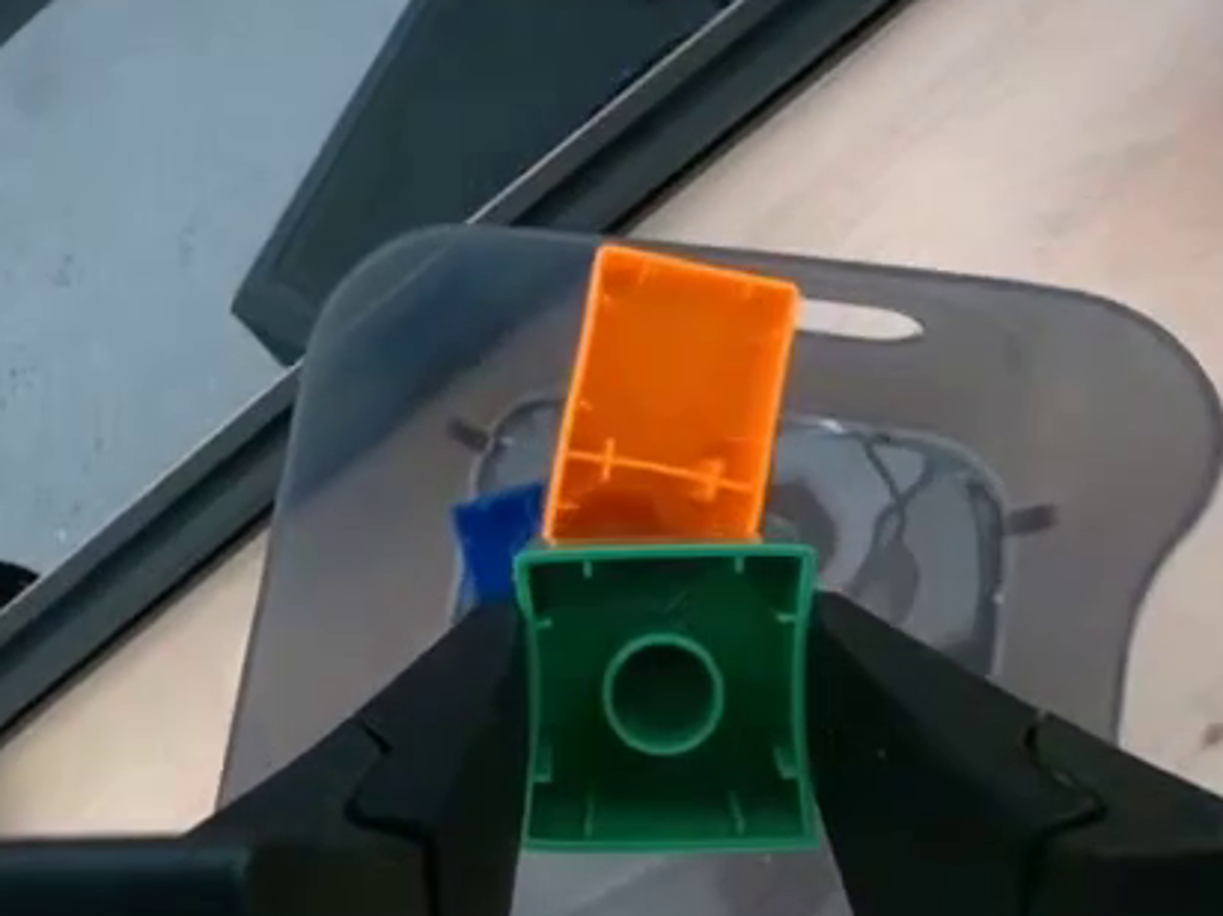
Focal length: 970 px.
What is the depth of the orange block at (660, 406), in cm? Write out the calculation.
True size ~ 2.4 cm
Edge pixels: (570, 390), (778, 428)
Apparent size = sqrt((778 - 570)**2 + (428 - 390)**2) = 211 px
Distance from the camera = focal length * true size / apparent size = 970 * 2.4 / 211 = 11.0 cm
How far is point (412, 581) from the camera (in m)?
0.221
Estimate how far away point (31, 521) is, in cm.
114.9
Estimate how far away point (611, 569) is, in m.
0.098
